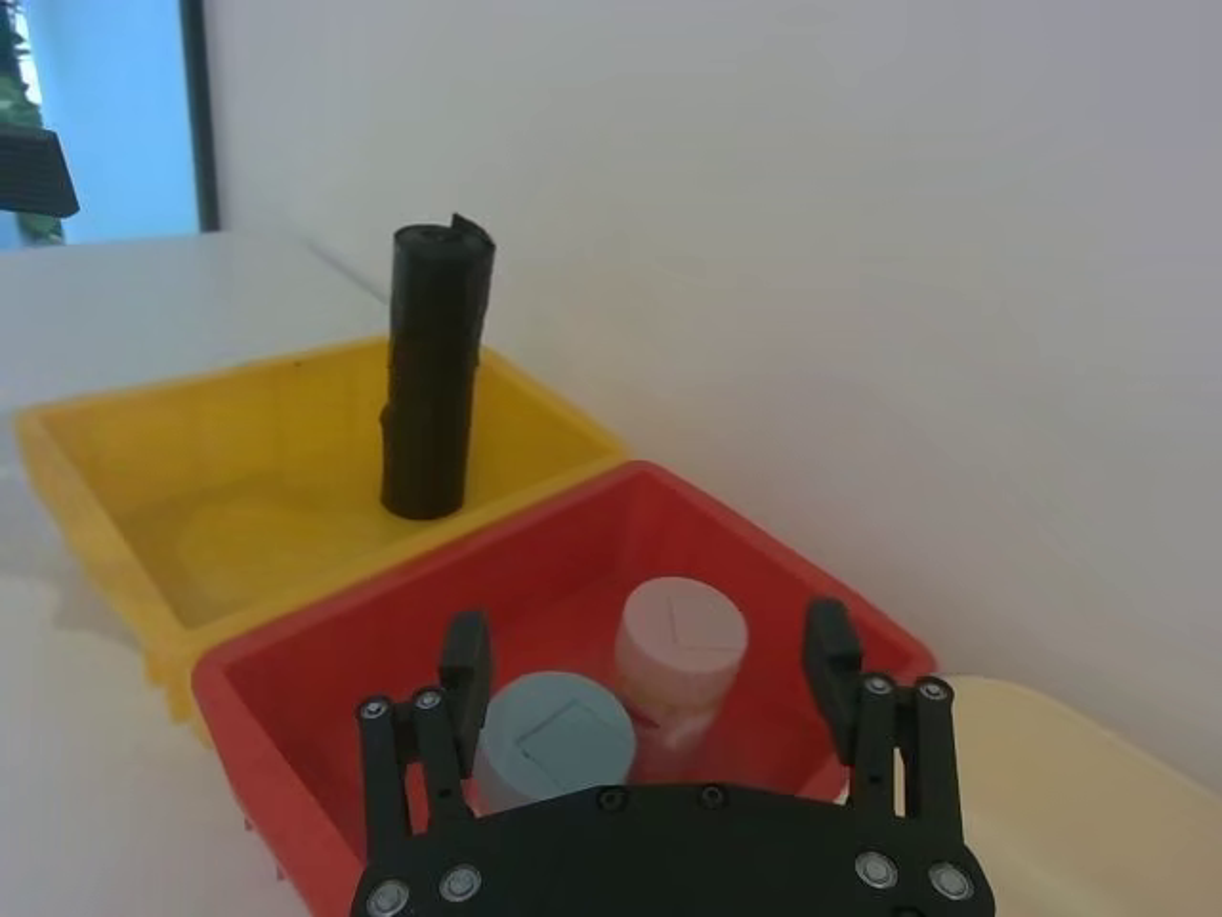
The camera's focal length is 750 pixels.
how wide the slim black roll is, in cm?
Answer:
4.1 centimetres
Distance of the slim black roll from the lens, in cm?
Answer:
33.6 centimetres
